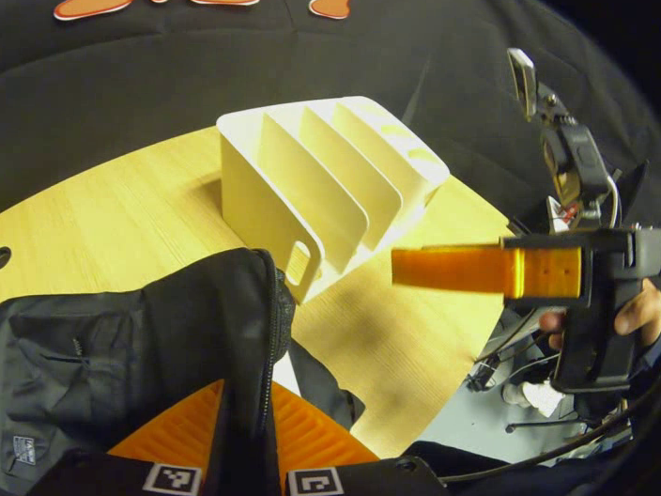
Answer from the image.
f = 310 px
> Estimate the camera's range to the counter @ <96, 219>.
Approx. 38.1 cm
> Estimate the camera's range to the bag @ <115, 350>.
Approx. 21.5 cm
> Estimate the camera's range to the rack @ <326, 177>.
Approx. 35.2 cm
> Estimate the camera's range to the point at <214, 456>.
Approx. 6.6 cm
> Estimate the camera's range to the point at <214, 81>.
Approx. 50.3 cm
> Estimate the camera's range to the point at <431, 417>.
Approx. 35.6 cm
